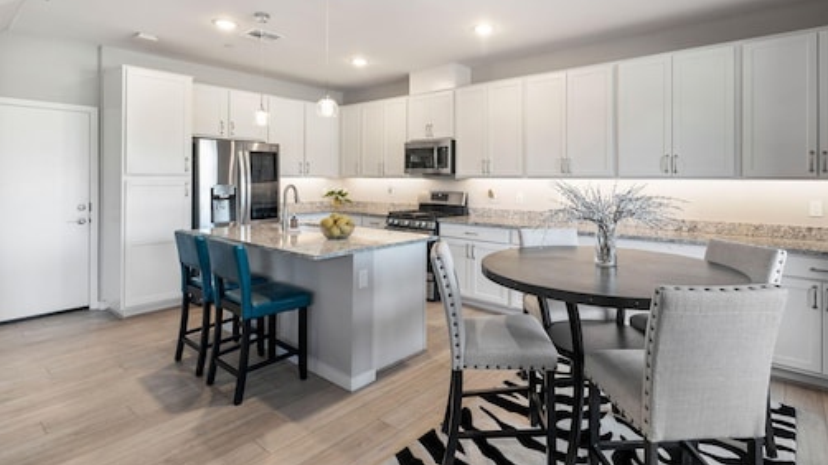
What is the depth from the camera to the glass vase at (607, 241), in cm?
228.1
